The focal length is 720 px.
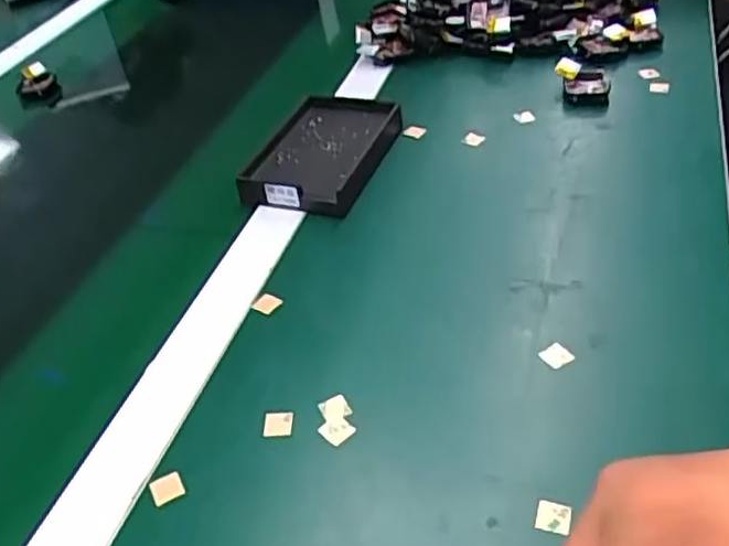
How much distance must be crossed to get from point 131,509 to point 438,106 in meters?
0.432

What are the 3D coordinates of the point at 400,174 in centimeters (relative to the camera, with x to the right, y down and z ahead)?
(2.9, -7.8, 57.6)

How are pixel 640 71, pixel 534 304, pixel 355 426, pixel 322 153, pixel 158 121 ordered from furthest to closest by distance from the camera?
pixel 158 121 > pixel 640 71 > pixel 322 153 > pixel 534 304 > pixel 355 426

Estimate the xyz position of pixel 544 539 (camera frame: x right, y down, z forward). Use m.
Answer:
(0.084, 0.125, 0.338)

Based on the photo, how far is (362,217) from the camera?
53.6 centimetres

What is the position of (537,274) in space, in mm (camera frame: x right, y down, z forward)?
(114, 1, 474)

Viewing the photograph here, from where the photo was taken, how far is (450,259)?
50.6 centimetres

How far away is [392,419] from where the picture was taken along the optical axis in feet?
1.308

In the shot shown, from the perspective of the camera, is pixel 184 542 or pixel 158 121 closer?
pixel 184 542

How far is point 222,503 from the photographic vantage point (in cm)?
36.8

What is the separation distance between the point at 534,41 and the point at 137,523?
0.582 metres

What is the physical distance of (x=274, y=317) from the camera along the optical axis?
47.2cm

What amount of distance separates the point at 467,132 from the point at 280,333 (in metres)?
0.261

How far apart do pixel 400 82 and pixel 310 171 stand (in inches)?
6.20

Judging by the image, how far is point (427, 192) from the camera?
56.0 cm

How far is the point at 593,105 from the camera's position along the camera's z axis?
63.4cm

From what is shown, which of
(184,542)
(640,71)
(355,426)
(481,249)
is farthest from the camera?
(640,71)

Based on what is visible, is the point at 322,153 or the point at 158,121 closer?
the point at 322,153

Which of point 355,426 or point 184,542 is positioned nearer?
point 184,542

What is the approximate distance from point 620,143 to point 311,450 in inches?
14.71

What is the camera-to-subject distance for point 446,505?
0.358 meters

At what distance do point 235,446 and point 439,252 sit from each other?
0.666ft

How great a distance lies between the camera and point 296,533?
35.3 centimetres
